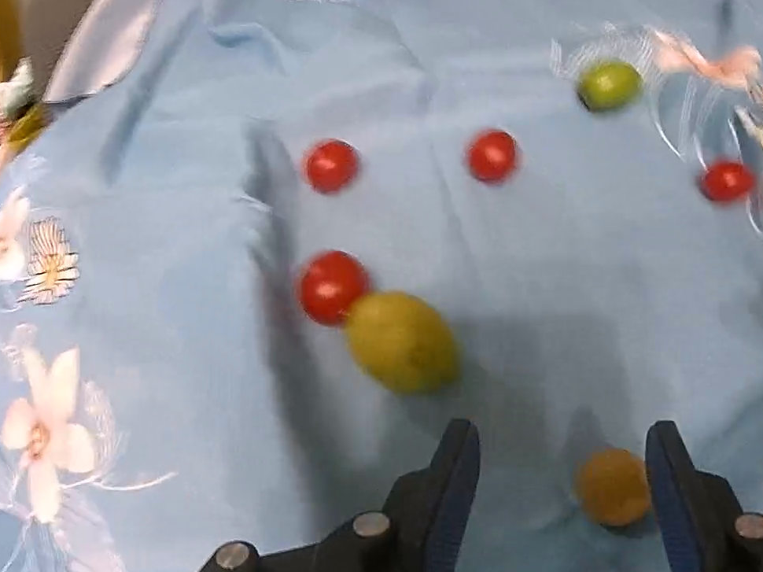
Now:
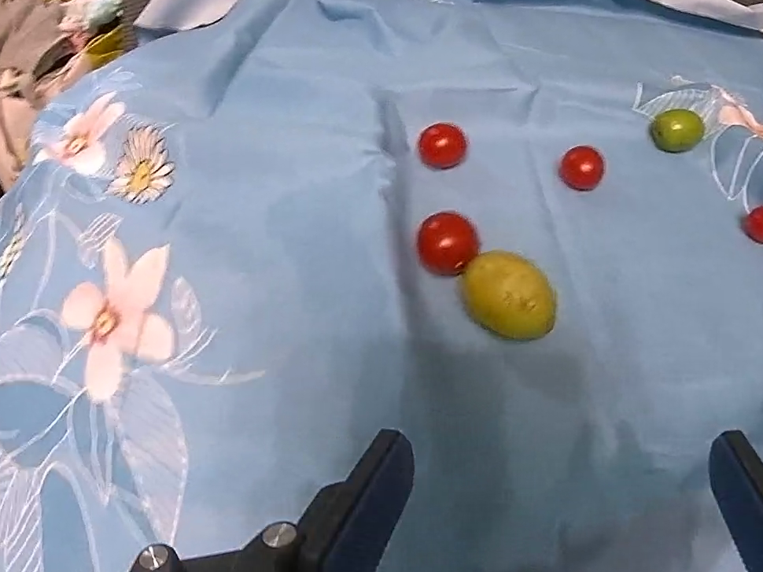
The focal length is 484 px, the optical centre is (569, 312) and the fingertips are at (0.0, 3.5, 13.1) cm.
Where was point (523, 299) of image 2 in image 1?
[406, 348]
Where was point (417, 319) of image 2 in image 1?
[306, 385]
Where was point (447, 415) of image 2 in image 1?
[348, 489]
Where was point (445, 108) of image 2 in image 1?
[331, 121]
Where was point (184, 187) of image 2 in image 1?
[87, 278]
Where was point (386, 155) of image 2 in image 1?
[256, 199]
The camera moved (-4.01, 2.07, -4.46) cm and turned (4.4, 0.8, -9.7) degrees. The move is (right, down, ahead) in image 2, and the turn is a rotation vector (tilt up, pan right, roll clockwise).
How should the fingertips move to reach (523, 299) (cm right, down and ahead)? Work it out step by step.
Same point in image 1: (406, 348)
Lens distortion: small
Corrected for the turn = (406, 348) rotated by (-4.4, -0.8, 9.7) degrees = (390, 357)
Shift in x = 390 − 523 = -133 px
Pixels from centre = 390 − 569 = -179 px
Depth = (focal length × move right − pixels from centre × move ahead) / shift = (484 × (-4.01) − (-179) × (-4.46)) / (-133) = (-1940.84 − 798.34) / (-133) = -2739.18 / (-133) = 20.6 cm
Right of the camera = (x − centre x) × depth / focal length = (523 − 569) × 20.6 / 484 = -2.0 cm
Down from the camera = (y − centre y) × depth / focal length = (299 − 312) × 20.6 / 484 = -0.6 cm
Offset = (right, down, depth) − fingertips = (-2.0, -0.6, 20.6) − (0.0, 3.5, 13.1) = (-2.0, -4.1, 7.5) cm
If I closed now, would that point be between the fingertips? no
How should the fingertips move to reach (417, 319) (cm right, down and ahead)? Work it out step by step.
Same point in image 1: (306, 385)
Lens distortion: too large to triangulate
Depth by eye ≈ 19.6 cm
Right of the camera ≈ -6.4 cm
Down from the camera ≈ 0.3 cm
Offset = (right, down, depth) − fingertips = (-6.4, 0.3, 19.6) − (0.0, 3.5, 13.1) = (-6.4, -3.2, 6.5) cm
If I closed now, would that point be between the fingertips? no
